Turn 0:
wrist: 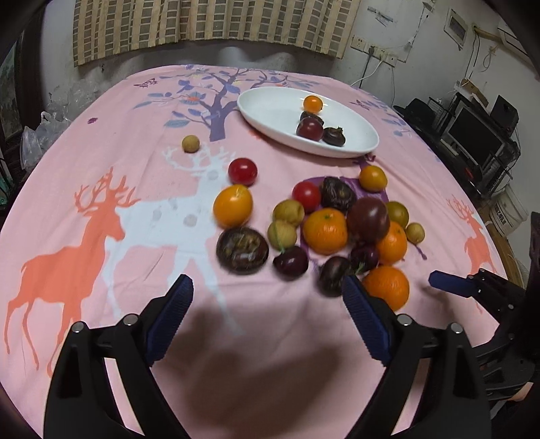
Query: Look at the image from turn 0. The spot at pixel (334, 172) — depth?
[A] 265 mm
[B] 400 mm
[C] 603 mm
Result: [A] 265 mm
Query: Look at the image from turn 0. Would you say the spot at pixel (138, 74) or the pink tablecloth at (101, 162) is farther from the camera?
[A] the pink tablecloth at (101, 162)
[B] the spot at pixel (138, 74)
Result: [B] the spot at pixel (138, 74)
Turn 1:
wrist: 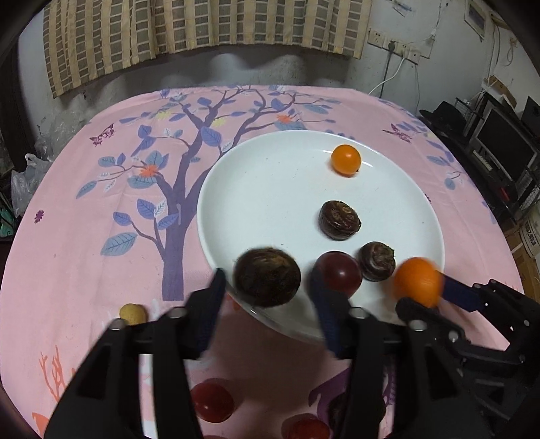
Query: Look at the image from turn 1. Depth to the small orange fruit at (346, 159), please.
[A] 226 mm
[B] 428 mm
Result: [A] 226 mm
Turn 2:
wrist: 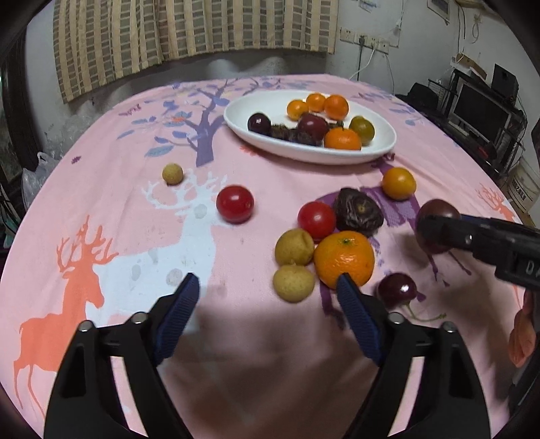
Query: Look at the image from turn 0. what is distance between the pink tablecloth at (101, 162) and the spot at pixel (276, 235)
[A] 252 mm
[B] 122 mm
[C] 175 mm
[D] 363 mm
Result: [A] 252 mm
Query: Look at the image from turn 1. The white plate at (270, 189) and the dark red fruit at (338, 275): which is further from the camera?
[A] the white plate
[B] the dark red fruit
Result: [A] the white plate
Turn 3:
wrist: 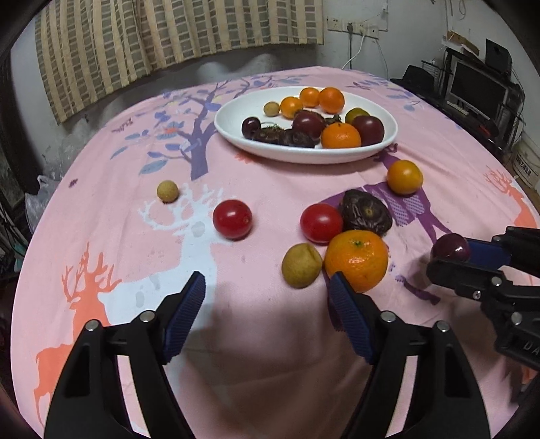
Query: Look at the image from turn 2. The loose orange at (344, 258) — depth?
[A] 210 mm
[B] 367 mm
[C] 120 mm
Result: [C] 120 mm
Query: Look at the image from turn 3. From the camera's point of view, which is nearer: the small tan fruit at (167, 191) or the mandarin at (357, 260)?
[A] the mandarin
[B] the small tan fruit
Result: [A] the mandarin
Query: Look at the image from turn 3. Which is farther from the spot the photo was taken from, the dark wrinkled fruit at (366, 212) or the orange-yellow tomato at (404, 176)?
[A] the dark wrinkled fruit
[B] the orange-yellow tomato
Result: [B] the orange-yellow tomato
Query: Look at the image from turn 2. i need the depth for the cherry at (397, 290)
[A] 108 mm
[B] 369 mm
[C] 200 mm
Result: [A] 108 mm
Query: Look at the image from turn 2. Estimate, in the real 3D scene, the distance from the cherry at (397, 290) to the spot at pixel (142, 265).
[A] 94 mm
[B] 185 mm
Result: [B] 185 mm
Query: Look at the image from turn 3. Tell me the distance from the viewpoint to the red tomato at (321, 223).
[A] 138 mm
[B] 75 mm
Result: [A] 138 mm
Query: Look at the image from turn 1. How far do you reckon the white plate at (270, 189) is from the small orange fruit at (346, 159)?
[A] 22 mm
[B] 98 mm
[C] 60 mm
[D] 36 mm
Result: [B] 98 mm
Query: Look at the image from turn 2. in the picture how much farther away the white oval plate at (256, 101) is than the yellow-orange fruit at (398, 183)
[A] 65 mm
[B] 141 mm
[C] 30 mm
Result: [B] 141 mm
